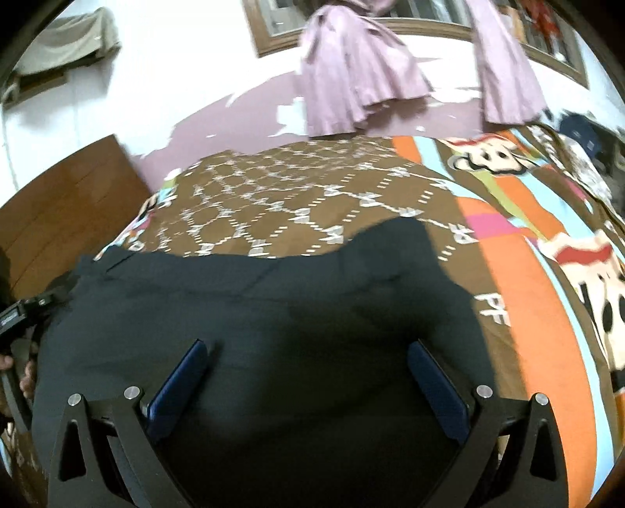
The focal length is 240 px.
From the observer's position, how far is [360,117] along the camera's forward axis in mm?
644

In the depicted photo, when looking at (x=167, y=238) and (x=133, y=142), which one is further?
(x=133, y=142)

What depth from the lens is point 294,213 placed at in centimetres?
33.8

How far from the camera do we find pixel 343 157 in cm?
54.4

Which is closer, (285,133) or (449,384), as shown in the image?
(449,384)

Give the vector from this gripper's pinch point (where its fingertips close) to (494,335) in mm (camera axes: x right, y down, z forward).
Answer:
(132, 11, 3)

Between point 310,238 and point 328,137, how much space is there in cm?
66.4

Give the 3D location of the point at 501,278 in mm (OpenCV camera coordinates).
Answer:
(166, 6, 162)

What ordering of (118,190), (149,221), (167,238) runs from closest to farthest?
(167,238) < (149,221) < (118,190)

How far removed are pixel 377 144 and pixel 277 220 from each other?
0.435m

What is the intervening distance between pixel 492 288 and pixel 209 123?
1.087m

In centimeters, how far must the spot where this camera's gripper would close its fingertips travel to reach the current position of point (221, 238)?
28.2

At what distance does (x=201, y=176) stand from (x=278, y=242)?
49.3 cm

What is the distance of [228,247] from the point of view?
0.342m

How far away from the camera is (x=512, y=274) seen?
16.0cm

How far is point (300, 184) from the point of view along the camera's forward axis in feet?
1.413

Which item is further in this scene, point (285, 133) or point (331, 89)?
point (285, 133)

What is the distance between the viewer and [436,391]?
0.079 m

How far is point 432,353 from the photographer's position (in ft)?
0.305

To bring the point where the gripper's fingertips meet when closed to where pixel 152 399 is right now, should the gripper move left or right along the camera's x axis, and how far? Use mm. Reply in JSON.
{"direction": "left", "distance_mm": 58}

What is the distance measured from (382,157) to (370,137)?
34.7 cm

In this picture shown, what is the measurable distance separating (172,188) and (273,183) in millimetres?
408

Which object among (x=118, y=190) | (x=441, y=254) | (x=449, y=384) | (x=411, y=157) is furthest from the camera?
(x=118, y=190)

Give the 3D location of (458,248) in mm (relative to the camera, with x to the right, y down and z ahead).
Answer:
(140, -21, 198)

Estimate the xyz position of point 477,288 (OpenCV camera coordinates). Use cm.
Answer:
(13.8, 1.5, 16.5)

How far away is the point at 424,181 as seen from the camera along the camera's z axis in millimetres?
272

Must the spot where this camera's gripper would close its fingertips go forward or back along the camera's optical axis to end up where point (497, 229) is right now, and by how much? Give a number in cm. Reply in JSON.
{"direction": "forward", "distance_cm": 6.9}
